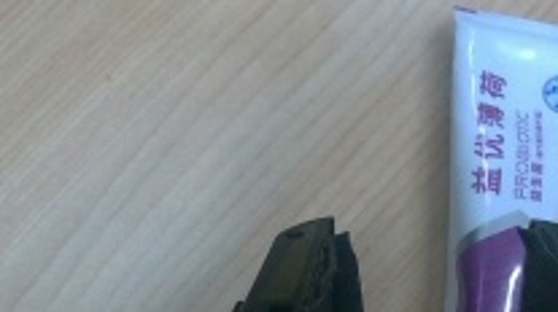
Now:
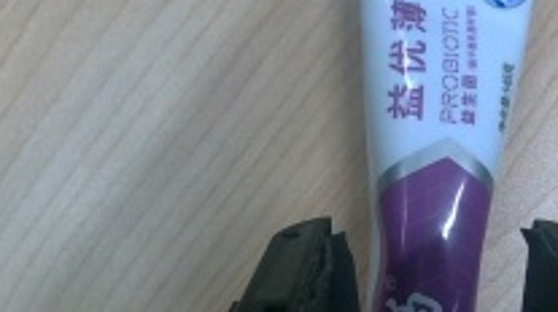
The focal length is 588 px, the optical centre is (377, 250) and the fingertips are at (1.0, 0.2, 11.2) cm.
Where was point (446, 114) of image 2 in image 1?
[518, 192]
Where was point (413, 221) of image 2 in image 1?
[489, 275]
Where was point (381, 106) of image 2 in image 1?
[466, 182]
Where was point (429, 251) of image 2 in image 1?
[500, 300]
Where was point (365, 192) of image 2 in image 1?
[443, 253]
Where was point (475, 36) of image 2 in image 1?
[542, 133]
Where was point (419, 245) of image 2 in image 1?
[492, 295]
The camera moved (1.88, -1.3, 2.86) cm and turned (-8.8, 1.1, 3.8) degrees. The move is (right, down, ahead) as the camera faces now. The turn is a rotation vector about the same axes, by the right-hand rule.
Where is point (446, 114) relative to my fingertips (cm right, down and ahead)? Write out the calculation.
Same point in image 1: (518, 192)
Lens distortion: small
Without the rotation = (518, 192) rotated by (8.8, -1.1, -3.8) degrees = (503, 90)
Parallax in x = 503 - 446 = 57 px
Pixels from centre = 503 - 377 = 126 px
Depth = (focal length * move right - pixels from centre * move ahead) / parallax = (588 * 1.88 - 126 * 2.86) / 57 = (1105.44 - 360.36) / 57 = 745.08 / 57 = 13.1 cm
Right of the camera = (x - centre x) * depth / focal length = (446 - 377) * 13.1 / 588 = 1.5 cm
Down from the camera = (y - centre y) * depth / focal length = (114 - 250) * 13.1 / 588 = -3.0 cm
From the fingertips = (right, down, depth) - fingertips = (1.5, -3.0, 13.1) - (1.0, 0.2, 11.2) = (0.5, -3.2, 1.9) cm
Would closing now pinch that exact spot? no
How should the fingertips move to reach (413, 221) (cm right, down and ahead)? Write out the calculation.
Same point in image 1: (489, 275)
Lens distortion: small
Without the rotation = (489, 275) rotated by (8.8, -1.1, -3.8) degrees = (476, 177)
Parallax in x = 476 - 413 = 63 px
Pixels from centre = 476 - 377 = 99 px
Depth = (focal length * move right - pixels from centre * move ahead) / parallax = (588 * 1.88 - 99 * 2.86) / 63 = (1105.44 - 283.14) / 63 = 822.3 / 63 = 13.1 cm
Right of the camera = (x - centre x) * depth / focal length = (413 - 377) * 13.1 / 588 = 0.8 cm
Down from the camera = (y - centre y) * depth / focal length = (221 - 250) * 13.1 / 588 = -0.6 cm
From the fingertips = (right, down, depth) - fingertips = (0.8, -0.6, 13.1) - (1.0, 0.2, 11.2) = (-0.2, -0.8, 1.9) cm
Would closing now pinch that exact spot? no
